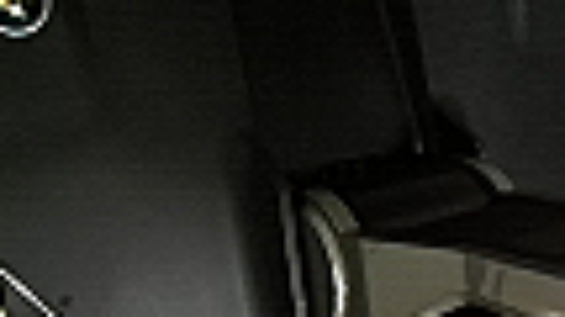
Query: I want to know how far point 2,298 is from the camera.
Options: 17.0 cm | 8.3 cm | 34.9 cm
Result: 34.9 cm
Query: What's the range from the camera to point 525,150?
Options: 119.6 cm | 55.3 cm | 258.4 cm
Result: 55.3 cm
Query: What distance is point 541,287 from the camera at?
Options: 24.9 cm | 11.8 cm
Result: 24.9 cm
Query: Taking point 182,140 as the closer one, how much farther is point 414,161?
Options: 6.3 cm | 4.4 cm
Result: 6.3 cm
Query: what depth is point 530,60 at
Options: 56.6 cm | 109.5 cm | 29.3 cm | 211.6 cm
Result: 56.6 cm
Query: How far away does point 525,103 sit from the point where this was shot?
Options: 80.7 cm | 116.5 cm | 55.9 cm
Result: 55.9 cm
